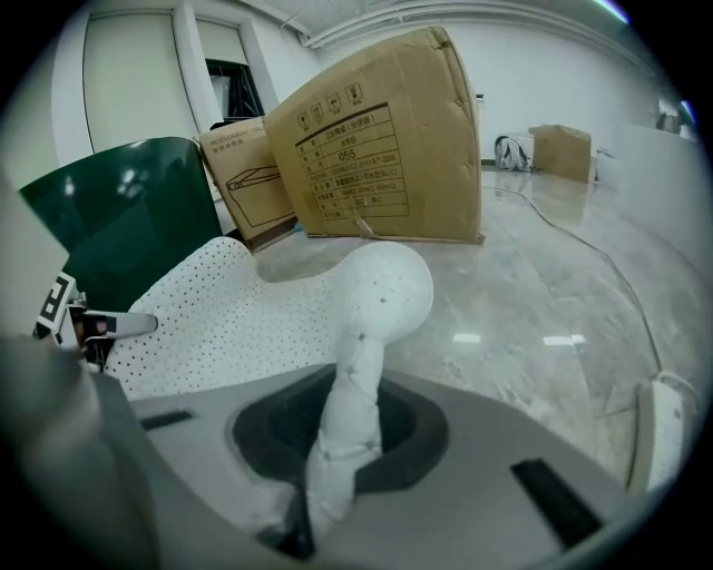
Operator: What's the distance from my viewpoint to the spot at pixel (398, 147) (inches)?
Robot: 10.6 in
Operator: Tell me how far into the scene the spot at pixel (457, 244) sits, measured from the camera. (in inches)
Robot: 13.3 in
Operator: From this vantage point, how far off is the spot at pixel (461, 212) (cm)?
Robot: 28.9 cm
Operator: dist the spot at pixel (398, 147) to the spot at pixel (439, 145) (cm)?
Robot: 8.0 cm
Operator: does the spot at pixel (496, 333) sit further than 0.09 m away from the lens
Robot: Yep
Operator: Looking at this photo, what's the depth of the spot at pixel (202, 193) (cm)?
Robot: 42.6 cm
